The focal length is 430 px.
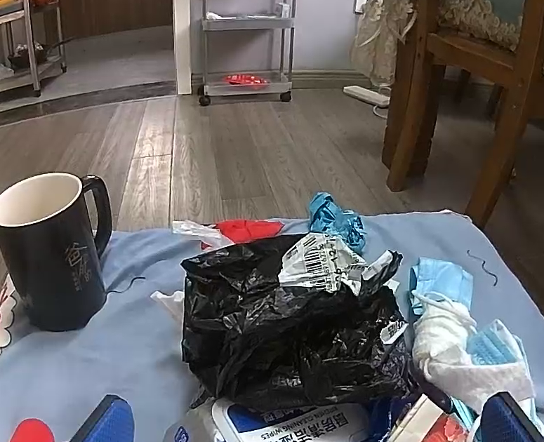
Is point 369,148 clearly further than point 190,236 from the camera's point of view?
Yes

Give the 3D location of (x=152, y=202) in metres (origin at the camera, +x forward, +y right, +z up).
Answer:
(0.982, -0.277, 0.048)

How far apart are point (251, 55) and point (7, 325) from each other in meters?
1.527

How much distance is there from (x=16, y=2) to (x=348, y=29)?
159.2 centimetres

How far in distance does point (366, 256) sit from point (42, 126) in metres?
1.539

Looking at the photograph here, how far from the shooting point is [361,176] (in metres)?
1.096

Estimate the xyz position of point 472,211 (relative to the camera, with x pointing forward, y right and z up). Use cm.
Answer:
(73.7, 36.6, 2.6)

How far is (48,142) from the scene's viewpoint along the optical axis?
136.4 cm

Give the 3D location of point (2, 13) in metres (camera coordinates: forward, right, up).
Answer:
(1.661, -1.340, 1.077)

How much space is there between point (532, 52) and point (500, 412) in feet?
2.131

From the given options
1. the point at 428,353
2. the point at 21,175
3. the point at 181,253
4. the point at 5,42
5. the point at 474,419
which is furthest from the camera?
the point at 5,42

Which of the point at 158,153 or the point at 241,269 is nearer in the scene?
the point at 241,269

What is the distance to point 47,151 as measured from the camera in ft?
4.227

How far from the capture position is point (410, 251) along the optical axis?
1.402 feet

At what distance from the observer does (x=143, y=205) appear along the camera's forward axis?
96.9 cm

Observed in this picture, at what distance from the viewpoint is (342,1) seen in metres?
1.609

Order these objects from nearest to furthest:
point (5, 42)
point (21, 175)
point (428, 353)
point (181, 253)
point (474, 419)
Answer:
point (474, 419) < point (428, 353) < point (181, 253) < point (21, 175) < point (5, 42)

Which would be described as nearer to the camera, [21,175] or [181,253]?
[181,253]

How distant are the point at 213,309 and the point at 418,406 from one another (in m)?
0.134

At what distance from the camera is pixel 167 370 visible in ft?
1.004

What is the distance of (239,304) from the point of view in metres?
0.231

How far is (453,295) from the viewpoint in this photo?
12.41 inches

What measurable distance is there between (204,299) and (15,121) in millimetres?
1814
